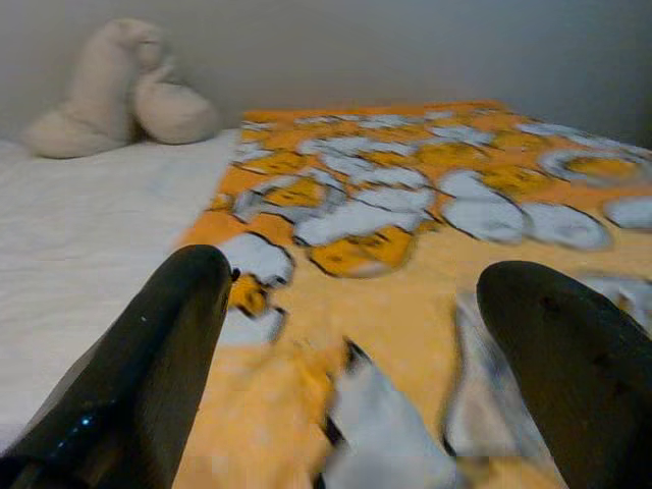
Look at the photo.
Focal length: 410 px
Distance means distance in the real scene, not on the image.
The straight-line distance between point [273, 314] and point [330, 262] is 4.3 in.
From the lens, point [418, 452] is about 7.8 in away.
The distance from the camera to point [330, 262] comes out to 18.8 in.
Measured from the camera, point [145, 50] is 40.6 in away.
